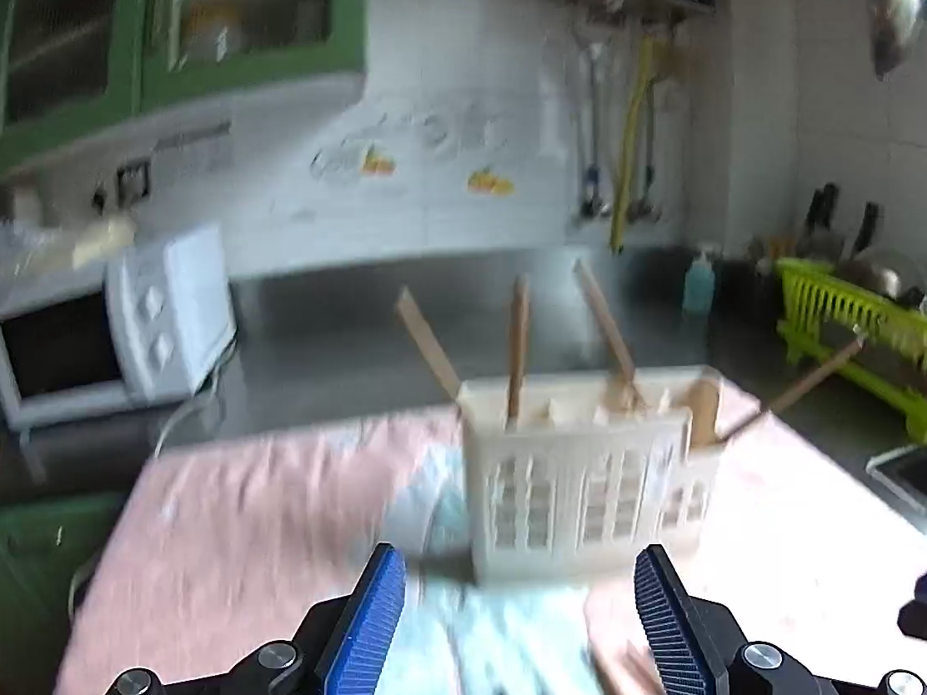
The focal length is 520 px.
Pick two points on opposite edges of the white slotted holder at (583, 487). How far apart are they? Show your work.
Physical size ≈ 14.9 cm
Opposite edges: (586, 373), (601, 573)
Apparent size = √((601 − 586)² + (573 − 373)²) = 201 px
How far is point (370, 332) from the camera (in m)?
0.954
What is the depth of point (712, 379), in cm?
37.2
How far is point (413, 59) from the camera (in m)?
0.847
